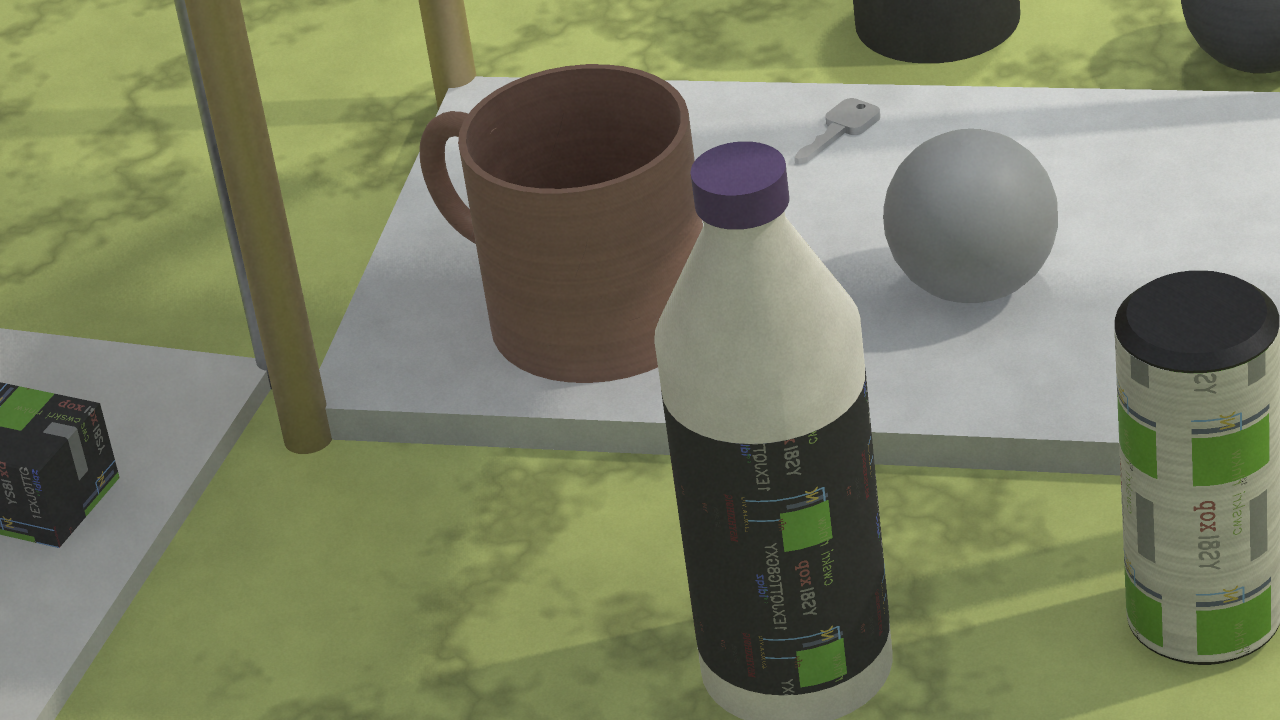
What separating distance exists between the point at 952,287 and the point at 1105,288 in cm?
6.7

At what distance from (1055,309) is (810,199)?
5.02 inches

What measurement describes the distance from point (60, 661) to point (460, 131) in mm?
250

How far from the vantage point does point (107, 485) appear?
1.325 meters

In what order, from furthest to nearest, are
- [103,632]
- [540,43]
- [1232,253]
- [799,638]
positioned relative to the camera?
[540,43]
[1232,253]
[103,632]
[799,638]

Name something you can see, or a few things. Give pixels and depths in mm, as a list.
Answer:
- mug (576,245): 1298 mm
- ball (970,216): 1304 mm

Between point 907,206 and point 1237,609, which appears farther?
point 907,206

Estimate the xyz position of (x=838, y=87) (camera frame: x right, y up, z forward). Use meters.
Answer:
(0.084, 0.115, 1.482)

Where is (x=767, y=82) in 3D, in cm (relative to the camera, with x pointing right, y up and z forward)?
(5.4, 11.8, 149.2)

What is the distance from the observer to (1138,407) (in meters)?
1.136

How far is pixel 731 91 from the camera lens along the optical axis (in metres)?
1.489

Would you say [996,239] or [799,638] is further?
[996,239]

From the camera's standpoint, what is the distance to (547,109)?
4.462 feet

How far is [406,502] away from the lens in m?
1.316

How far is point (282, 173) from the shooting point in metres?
1.507

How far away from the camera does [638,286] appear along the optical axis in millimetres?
1315

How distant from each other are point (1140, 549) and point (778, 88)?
37.6cm

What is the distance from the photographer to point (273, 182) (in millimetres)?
1278
